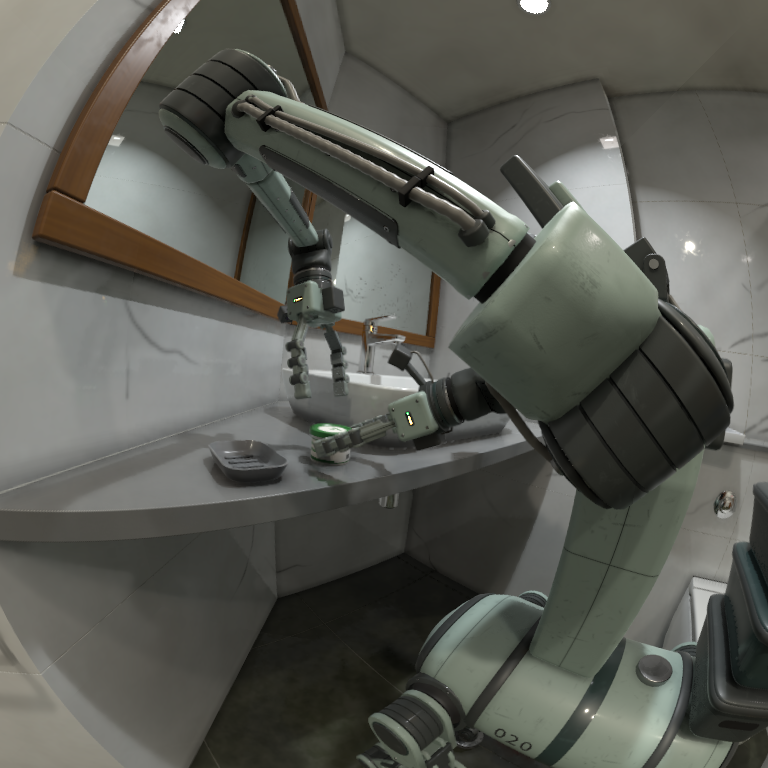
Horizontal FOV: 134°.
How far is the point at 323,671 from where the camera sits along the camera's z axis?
768 mm

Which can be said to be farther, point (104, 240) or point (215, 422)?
point (215, 422)

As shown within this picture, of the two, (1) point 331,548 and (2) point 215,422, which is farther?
(1) point 331,548

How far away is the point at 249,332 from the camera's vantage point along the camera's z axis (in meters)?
0.781

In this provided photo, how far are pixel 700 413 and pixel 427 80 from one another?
1.852 meters

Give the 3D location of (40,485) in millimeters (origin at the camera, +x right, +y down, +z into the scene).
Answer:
(-370, 109, 202)

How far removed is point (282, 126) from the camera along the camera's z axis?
0.134 metres

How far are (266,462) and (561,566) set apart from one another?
389 mm

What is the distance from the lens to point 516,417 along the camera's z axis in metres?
0.181

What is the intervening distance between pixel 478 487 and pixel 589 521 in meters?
1.169

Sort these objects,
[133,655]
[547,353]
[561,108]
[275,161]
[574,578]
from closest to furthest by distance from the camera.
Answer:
[547,353], [275,161], [574,578], [133,655], [561,108]

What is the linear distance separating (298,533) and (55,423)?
1066 mm

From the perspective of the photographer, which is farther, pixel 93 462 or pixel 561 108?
pixel 561 108

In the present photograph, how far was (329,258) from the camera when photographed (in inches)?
19.87

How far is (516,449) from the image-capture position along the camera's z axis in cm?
78.1

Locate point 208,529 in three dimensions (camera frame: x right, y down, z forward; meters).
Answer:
(-0.188, 0.156, 0.294)

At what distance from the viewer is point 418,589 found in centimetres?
129.6

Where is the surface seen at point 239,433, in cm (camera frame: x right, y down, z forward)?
(-27.8, 9.5, 58.9)

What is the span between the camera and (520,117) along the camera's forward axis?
1.142 meters

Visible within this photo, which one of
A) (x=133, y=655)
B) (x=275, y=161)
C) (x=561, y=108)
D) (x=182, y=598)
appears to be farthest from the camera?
(x=561, y=108)

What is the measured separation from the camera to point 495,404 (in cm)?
38.3

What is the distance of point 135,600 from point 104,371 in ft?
1.232

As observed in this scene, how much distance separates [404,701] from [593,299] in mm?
509
